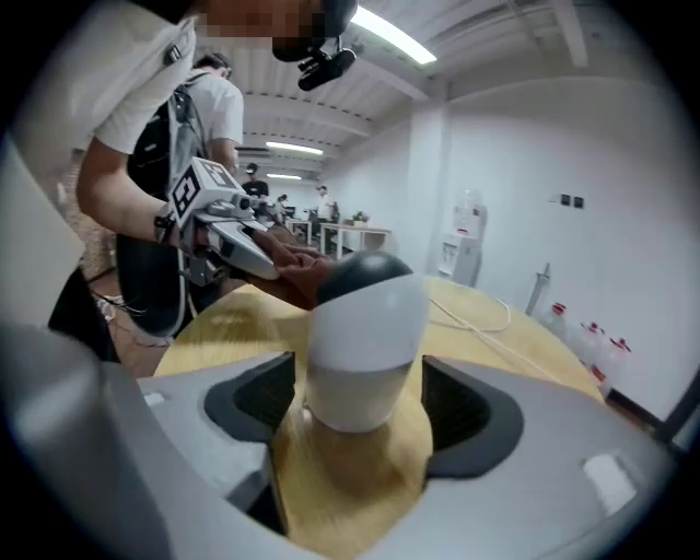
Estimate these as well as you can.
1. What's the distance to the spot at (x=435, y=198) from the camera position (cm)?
163.7 cm
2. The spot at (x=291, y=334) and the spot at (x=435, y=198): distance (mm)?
1988 mm
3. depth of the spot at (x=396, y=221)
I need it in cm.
253.1 cm
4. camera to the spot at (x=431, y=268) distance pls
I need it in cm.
189.7 cm
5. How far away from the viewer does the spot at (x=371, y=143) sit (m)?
2.778 m
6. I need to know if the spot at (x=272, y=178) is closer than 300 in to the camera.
yes
